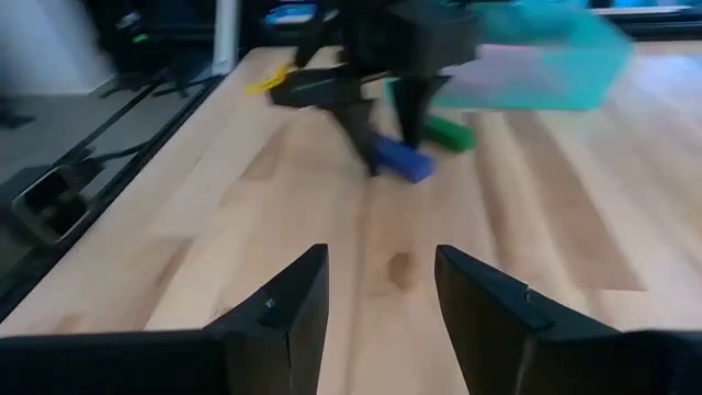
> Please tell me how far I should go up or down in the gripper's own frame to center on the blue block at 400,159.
22 millimeters down
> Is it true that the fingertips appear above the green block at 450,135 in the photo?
no
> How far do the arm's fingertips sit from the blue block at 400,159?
209 millimeters
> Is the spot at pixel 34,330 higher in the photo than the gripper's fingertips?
no
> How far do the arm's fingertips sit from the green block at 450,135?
254 millimeters
